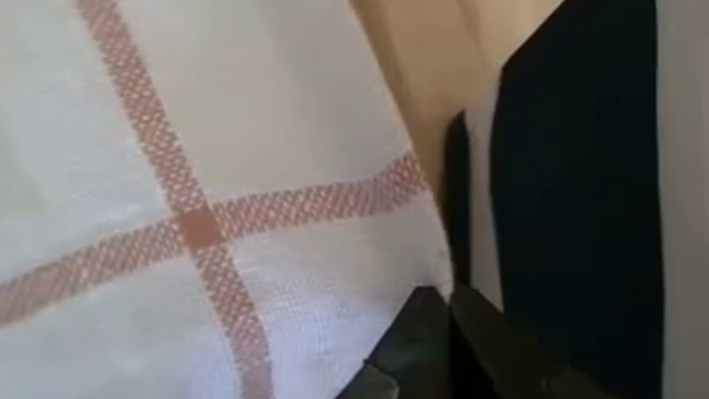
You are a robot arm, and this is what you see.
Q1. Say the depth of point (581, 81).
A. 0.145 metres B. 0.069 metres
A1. A

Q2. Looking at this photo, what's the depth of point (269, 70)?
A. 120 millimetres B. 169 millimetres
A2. B

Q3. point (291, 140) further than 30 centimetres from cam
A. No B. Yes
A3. A

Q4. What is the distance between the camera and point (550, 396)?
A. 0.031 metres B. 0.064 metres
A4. B

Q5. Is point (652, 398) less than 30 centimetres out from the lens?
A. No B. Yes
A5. B

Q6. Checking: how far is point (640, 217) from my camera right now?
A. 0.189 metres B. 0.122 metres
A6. B

